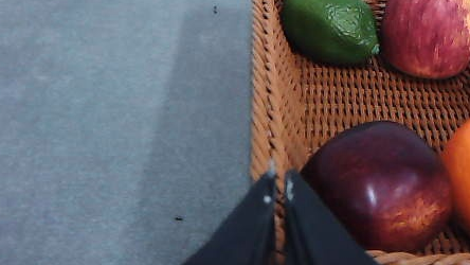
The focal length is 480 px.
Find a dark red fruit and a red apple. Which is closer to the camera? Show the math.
Dark red fruit: pixel (382, 183), depth ≈ 19.9 cm
Red apple: pixel (432, 29), depth ≈ 33.2 cm
Comparison: 19.9 < 33.2
Closer to the camera: dark red fruit
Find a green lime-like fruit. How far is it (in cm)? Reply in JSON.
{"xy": [331, 21], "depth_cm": 34.6}
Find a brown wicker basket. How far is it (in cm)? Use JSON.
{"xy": [282, 92], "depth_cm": 25.8}
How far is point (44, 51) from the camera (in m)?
0.37
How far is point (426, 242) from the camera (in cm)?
20.4
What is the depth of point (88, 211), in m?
0.25
